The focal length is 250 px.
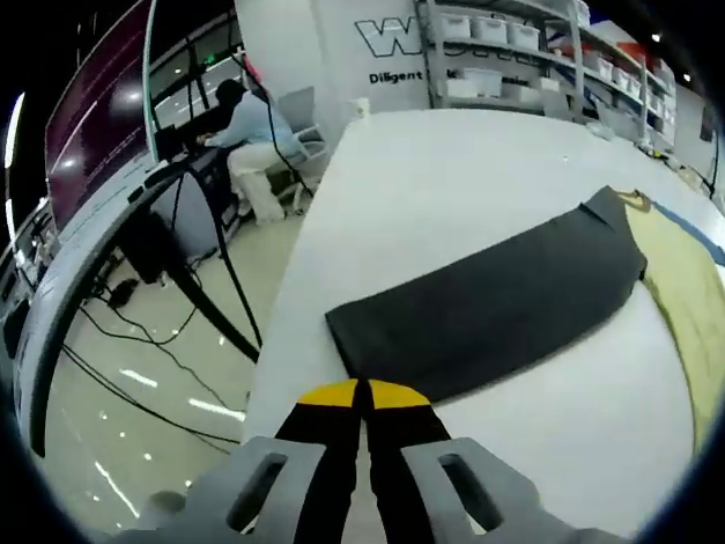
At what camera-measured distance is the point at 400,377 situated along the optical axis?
0.431ft

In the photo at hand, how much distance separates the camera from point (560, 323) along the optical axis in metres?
0.132

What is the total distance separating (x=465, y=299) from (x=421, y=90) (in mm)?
2607

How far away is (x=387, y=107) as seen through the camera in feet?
6.818

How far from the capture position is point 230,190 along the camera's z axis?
1788 millimetres

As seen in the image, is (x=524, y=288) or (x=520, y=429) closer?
(x=520, y=429)

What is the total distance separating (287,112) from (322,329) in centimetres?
208.4

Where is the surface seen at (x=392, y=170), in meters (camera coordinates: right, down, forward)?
(0.047, -0.160, 0.363)

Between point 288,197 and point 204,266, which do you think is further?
point 288,197

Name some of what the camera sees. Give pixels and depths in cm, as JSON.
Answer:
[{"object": "dark grey sleeve", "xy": [487, 294], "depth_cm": 16.5}, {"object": "white table", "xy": [452, 167], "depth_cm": 34.5}, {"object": "seated person", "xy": [250, 132], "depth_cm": 144.6}]

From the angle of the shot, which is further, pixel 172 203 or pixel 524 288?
pixel 172 203

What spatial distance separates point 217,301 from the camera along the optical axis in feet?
4.830

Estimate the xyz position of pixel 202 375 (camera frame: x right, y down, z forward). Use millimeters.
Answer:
(-889, 577, 1068)

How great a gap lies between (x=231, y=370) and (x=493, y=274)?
129.9 centimetres

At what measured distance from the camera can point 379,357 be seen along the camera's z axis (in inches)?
5.68

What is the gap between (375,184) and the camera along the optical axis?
0.335m

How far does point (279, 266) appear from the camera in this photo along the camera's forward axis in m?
1.586

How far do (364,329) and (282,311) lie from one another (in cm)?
7.7
